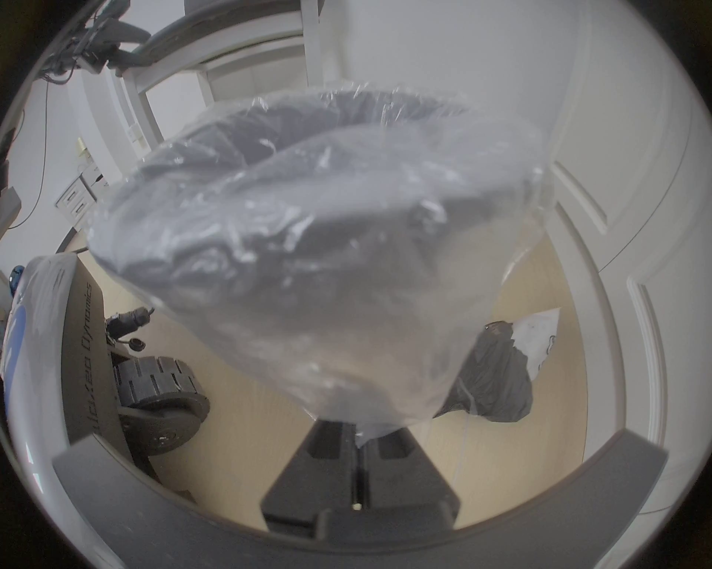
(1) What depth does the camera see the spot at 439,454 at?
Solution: About 20.0 cm.
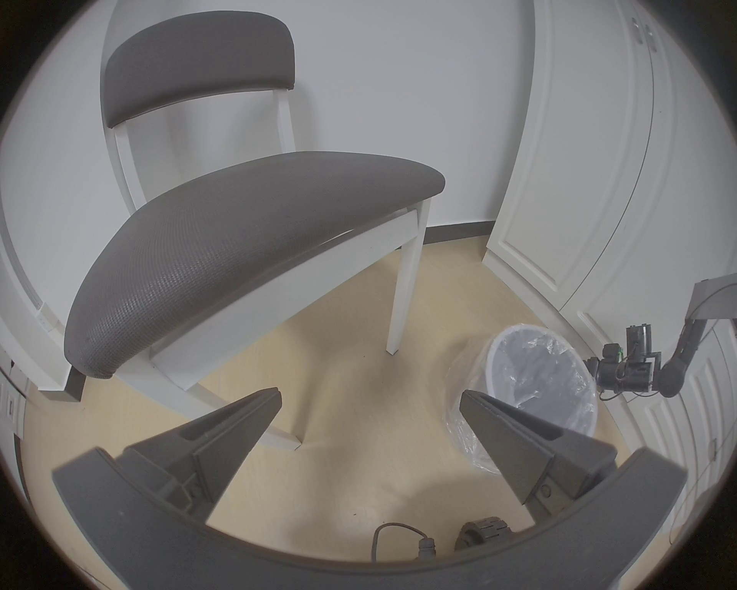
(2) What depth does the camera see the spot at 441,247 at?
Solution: About 91.2 cm.
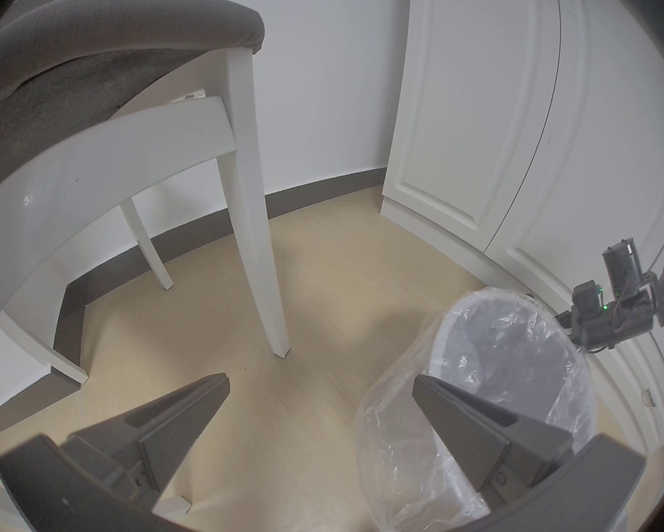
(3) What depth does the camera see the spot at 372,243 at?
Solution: About 64.8 cm.
